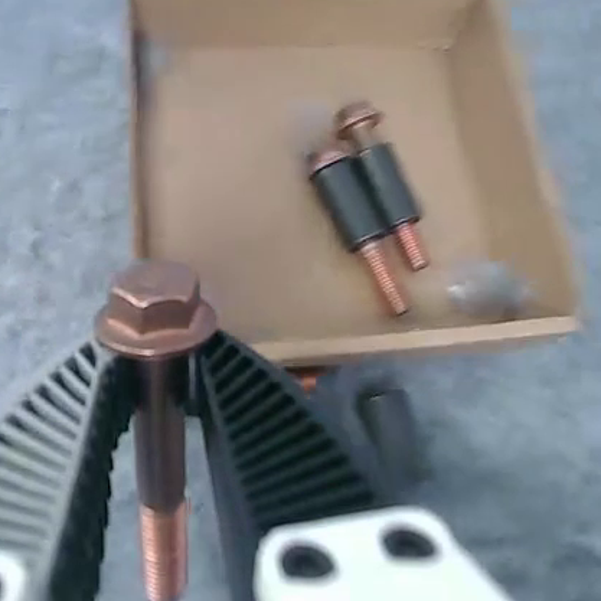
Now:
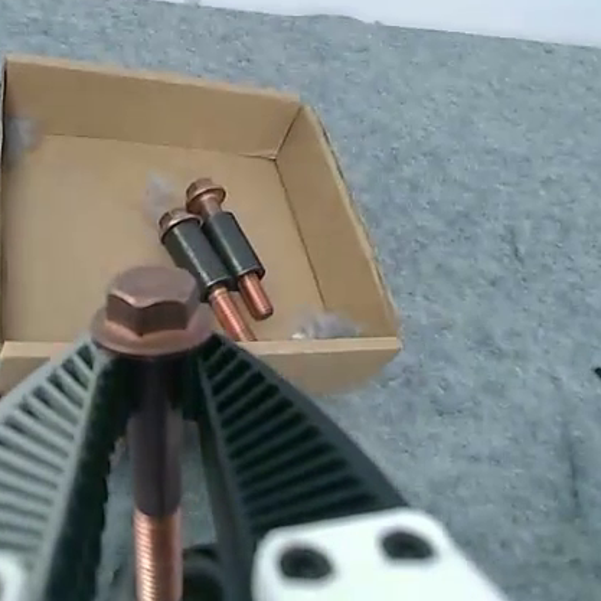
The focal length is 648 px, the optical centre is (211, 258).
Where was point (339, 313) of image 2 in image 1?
[506, 265]
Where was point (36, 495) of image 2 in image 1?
on the gripper
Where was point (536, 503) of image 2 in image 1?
out of view
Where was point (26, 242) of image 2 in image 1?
[164, 192]
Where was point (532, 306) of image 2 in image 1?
out of view
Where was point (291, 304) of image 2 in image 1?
[452, 248]
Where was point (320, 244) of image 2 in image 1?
[493, 173]
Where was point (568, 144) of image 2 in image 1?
out of view
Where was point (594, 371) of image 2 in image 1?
out of view
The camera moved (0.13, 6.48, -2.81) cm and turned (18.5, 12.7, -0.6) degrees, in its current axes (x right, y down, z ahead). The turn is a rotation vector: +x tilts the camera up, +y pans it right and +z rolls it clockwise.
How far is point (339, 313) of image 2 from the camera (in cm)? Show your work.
In image 1: (506, 265)
Lens distortion: small
With the camera's turn undone = (506, 265) rotated by (-18.5, -12.7, 0.6) degrees = (355, 477)
Parallax in y = 477 − 313 = 164 px
Pixels from centre = 477 − 258 = 219 px
Depth = (focal length × move down − pixels from centre × move ahead) ÷ parallax = (648 × 6.48 − 219 × (-2.81)) ÷ 164 = (4199.04 − (-615.39)) ÷ 164 = 4814.43 ÷ 164 = 29.4 cm
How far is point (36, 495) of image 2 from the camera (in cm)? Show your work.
In image 1: it moves with the camera, so can't triangulate
Depth by eye ≈ 8.5 cm
